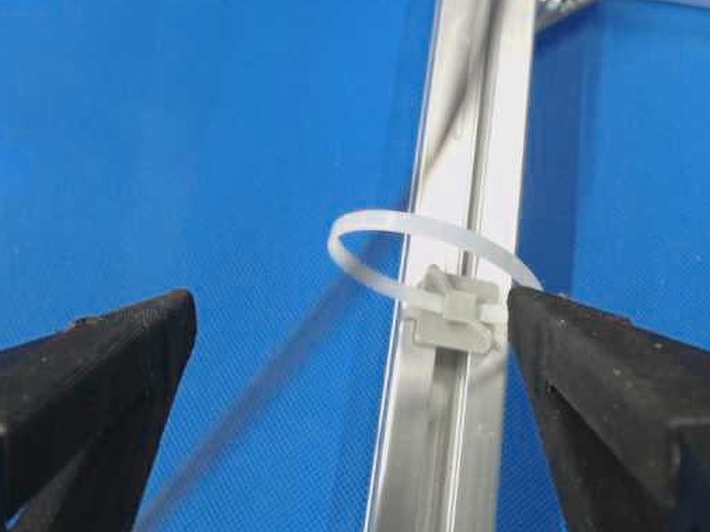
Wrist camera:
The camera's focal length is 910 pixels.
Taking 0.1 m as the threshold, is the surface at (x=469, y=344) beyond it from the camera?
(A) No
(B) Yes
(B) Yes
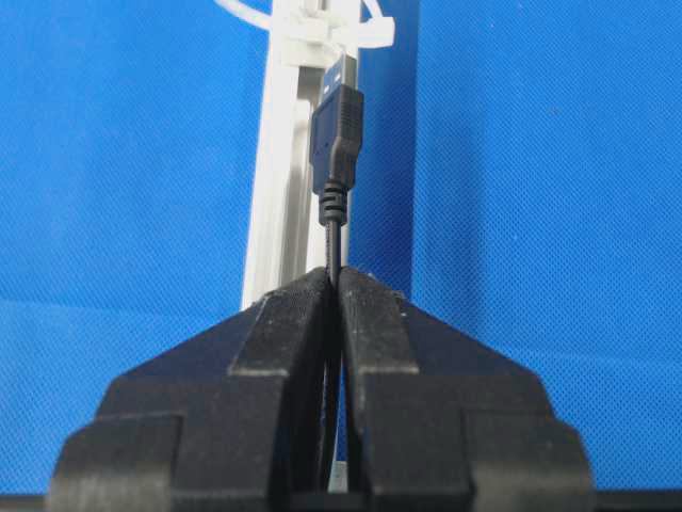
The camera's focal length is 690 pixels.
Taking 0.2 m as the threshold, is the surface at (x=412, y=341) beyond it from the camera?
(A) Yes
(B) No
(B) No
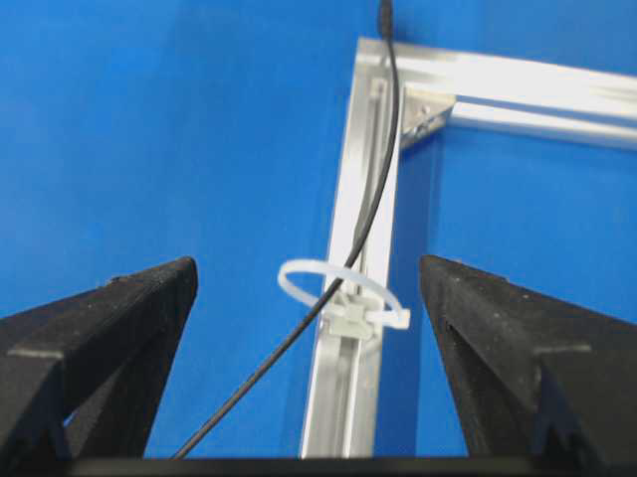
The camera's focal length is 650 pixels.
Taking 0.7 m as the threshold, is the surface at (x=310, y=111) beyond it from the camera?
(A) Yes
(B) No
(B) No
